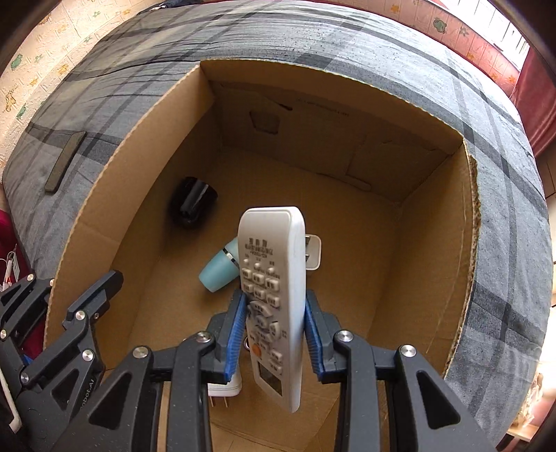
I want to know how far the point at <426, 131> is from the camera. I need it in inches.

4.2 inches

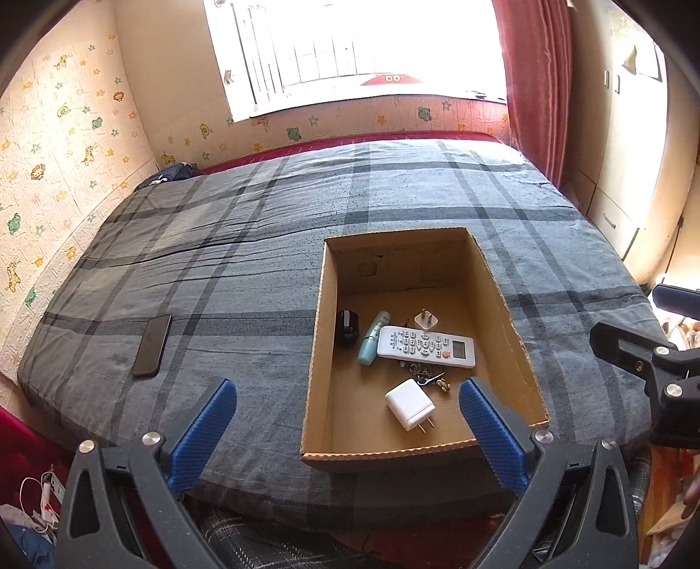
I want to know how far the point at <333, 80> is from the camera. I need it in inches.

55.3 inches

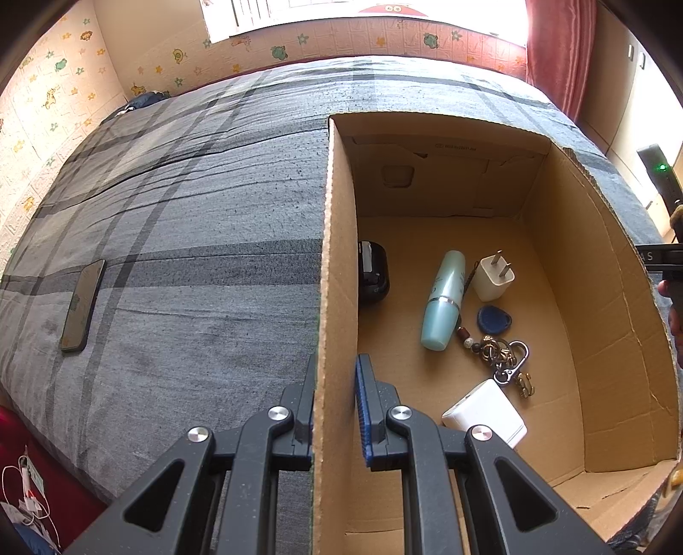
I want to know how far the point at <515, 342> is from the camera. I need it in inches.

6.9 inches

